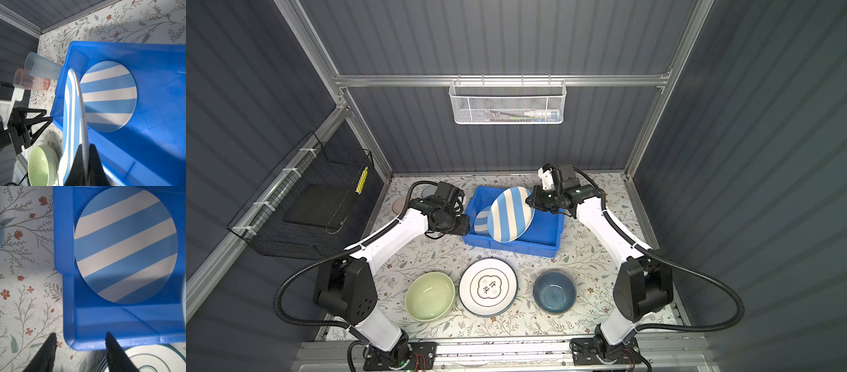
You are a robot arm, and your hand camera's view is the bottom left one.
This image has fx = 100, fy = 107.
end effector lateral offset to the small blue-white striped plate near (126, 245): right by 9.1 centimetres
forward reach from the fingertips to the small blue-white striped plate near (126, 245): 14.3 centimetres
